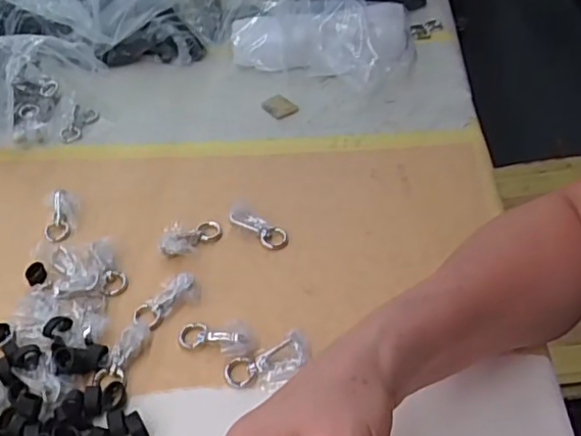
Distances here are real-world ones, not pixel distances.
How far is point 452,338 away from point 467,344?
1.6 cm

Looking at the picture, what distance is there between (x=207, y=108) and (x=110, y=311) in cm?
31.3

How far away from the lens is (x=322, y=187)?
1.851 ft

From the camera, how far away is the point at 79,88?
2.285ft

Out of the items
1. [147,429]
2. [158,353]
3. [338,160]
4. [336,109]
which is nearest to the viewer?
[147,429]

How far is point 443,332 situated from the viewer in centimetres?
33.3

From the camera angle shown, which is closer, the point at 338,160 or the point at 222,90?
the point at 338,160

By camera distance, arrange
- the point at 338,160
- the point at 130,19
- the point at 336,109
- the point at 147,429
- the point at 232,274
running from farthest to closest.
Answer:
the point at 130,19 > the point at 336,109 > the point at 338,160 > the point at 232,274 > the point at 147,429

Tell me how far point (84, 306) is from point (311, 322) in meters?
0.18

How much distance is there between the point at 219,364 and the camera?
415 millimetres

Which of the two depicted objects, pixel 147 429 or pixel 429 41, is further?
pixel 429 41

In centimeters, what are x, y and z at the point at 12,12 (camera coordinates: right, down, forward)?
(-37.1, -27.4, 76.8)

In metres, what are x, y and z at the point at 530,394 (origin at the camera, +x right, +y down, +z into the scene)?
(0.155, 0.114, 0.386)

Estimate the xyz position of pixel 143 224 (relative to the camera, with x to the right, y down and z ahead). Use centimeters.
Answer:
(-13.6, 0.6, 53.4)

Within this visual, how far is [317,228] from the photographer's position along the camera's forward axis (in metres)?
0.52

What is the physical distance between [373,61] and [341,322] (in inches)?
12.92

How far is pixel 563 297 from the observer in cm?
38.5

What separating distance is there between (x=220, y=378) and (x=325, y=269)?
129 millimetres

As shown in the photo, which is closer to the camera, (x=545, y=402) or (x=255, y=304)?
(x=545, y=402)

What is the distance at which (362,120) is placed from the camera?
2.105 ft

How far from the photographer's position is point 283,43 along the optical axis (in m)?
0.73

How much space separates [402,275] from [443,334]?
13.3cm

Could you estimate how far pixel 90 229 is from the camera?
535 millimetres
